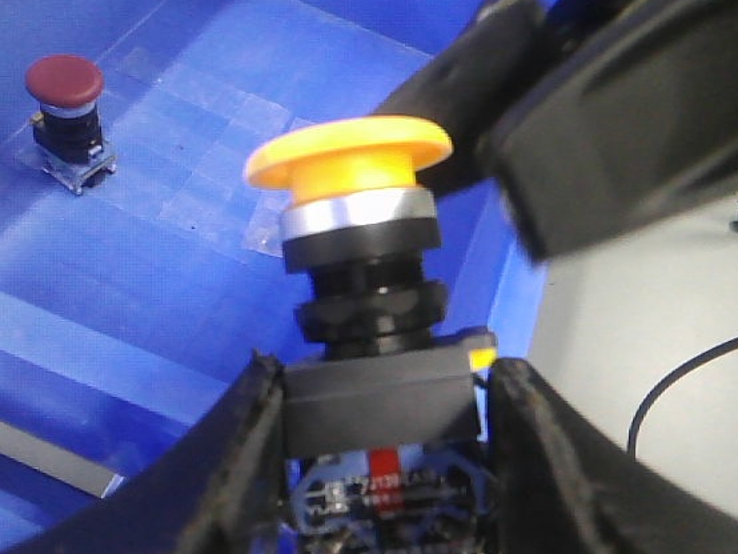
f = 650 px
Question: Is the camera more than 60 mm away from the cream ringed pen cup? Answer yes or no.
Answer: There isn't a cream ringed pen cup in this view.

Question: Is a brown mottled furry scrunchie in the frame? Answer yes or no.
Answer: No

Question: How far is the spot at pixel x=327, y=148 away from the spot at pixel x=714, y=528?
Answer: ~78 mm

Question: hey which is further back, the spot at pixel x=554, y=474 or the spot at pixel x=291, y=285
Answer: The spot at pixel x=291, y=285

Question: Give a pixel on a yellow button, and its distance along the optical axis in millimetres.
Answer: x=351, y=164, 115 mm

